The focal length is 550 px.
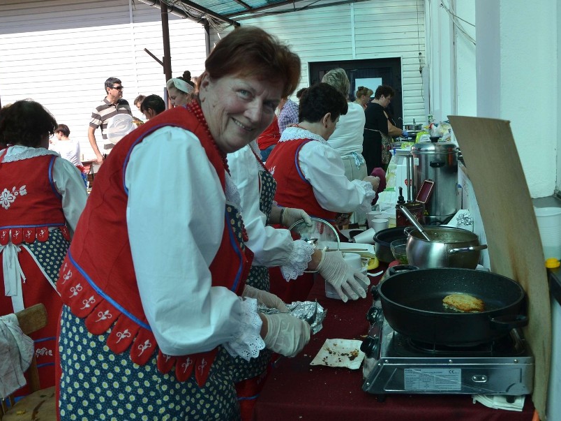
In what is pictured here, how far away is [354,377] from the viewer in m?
1.64

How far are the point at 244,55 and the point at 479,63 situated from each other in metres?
1.65

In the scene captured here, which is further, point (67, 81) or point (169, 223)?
point (67, 81)

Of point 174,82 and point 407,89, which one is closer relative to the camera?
point 174,82

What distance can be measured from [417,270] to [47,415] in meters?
1.62

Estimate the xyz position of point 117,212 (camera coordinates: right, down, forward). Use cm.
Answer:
(-39, 1, 133)

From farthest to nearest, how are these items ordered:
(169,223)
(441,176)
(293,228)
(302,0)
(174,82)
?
1. (302,0)
2. (174,82)
3. (441,176)
4. (293,228)
5. (169,223)

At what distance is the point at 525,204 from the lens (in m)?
1.35

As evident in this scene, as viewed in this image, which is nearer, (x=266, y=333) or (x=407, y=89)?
(x=266, y=333)

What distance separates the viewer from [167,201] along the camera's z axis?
1179 millimetres

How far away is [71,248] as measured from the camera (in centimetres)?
150

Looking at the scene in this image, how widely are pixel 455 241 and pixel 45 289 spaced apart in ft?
7.68

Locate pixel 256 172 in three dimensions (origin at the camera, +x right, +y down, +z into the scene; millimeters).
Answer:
(-105, -164, 2410)

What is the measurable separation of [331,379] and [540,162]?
1190mm

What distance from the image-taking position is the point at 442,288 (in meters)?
1.80

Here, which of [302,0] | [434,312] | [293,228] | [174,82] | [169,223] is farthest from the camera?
[302,0]

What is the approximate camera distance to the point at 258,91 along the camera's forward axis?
1.40 metres

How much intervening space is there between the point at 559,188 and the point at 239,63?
139 cm

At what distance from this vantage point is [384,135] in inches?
330

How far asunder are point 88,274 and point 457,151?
291 centimetres

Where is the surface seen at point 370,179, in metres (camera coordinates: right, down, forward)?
(0.68, -0.23, 4.20)

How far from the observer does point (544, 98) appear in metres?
2.09

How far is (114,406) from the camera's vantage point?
55.3 inches
